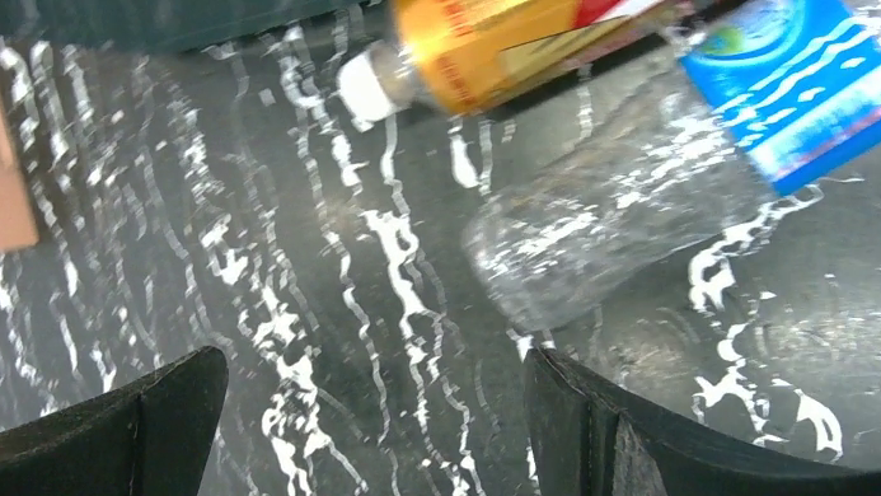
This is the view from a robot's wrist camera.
(1) In a top-bottom mirrored copy of this photo, which side shows the bottle located at (673, 174), left or right?
a. right b. left
Solution: a
(2) With sorted(objs, key=lambda o: -o.x), would the bottle located at (673, 174) appear before or after a detection at the image's centre column?
a. after b. before
Solution: b
